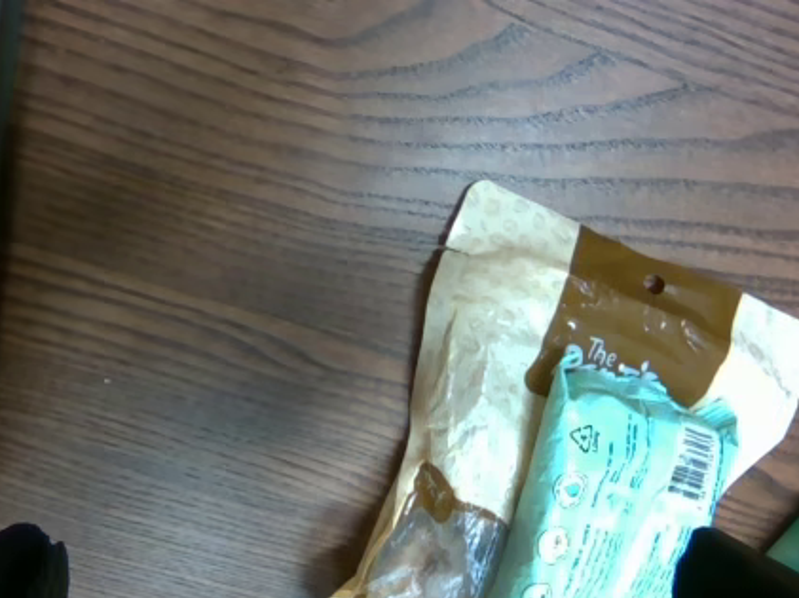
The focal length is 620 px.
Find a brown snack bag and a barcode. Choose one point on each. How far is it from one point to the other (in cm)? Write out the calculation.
Brown snack bag: pixel (547, 297), depth ≈ 21.4 cm
Barcode: pixel (695, 464), depth ≈ 21.3 cm
Offset in the image plane ≈ 7.7 cm
Depth offset = 21.4 - 21.3 = 0.1 cm
Total distance = √(offset in the image plane² + depth offset²) = √(7.7² + 0.1²) = 7.7 cm
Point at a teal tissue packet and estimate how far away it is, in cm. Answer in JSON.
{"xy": [632, 462], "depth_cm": 20.5}
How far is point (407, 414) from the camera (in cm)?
24.3
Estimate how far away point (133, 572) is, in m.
0.261
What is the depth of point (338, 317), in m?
0.232
